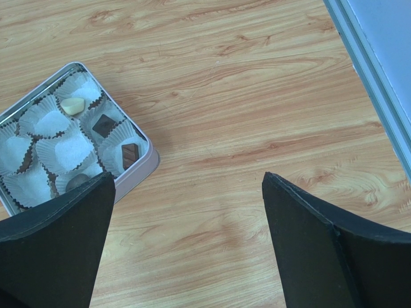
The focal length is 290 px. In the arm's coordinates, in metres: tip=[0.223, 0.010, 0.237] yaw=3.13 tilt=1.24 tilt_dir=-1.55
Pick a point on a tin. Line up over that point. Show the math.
Tin: at (138, 179)
Where the gripper would land: (207, 223)
Error right in the image ~ -0.088 m
Error up in the image ~ 0.056 m
Image right, in the arm's axes = (cos(yaw), sin(yaw)) = (cos(3.13), sin(3.13)) = (-1.000, 0.012)
Image up, in the arm's axes = (-sin(yaw), cos(yaw)) = (-0.012, -1.000)
Move = error right * image right + error up * image up = -0.088 * (-1.000, 0.012) + 0.056 * (-0.012, -1.000) = (0.087, -0.057) m
New position = tip + move = (0.223, 0.010) + (0.087, -0.057) = (0.310, -0.047) m
Length of the move = sqrt(0.087**2 + (-0.057)**2) = 0.104 m
Lined up before the move (within 0.02 m)? 0.104 >= 0.02, so no
